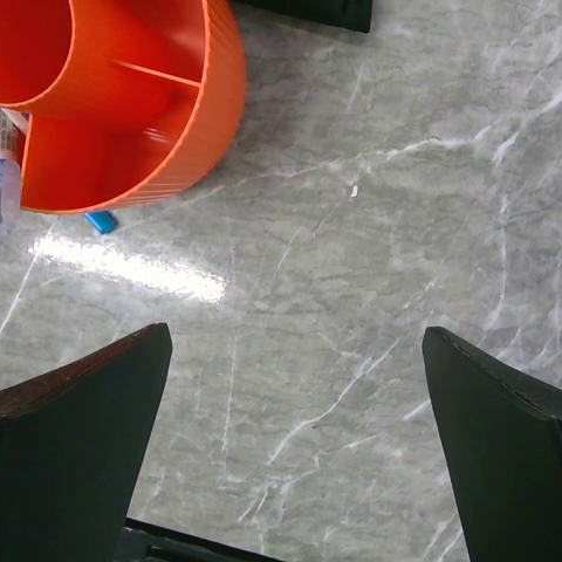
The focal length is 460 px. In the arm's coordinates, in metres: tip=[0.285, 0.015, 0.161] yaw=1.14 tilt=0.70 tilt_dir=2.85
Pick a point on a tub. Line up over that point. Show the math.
Tub: pixel (137, 129)
Going straight down, the gripper lands at: (331, 265)
Gap right in the image ~ -0.109 m
Gap up in the image ~ 0.081 m
Image right, in the arm's axes = (cos(yaw), sin(yaw)) = (cos(1.14), sin(1.14)) = (0.418, 0.909)
Image up, in the arm's axes = (-sin(yaw), cos(yaw)) = (-0.909, 0.418)
Move = gap right * image right + gap up * image up = -0.109 * (0.418, 0.909) + 0.081 * (-0.909, 0.418) = (-0.119, -0.065) m
New position = tip + move = (0.285, 0.015) + (-0.119, -0.065) = (0.166, -0.050) m
Length of the move = sqrt((-0.119)**2 + (-0.065)**2) = 0.136 m
Already lined up (within 0.02 m)? 0.136 >= 0.02, so no
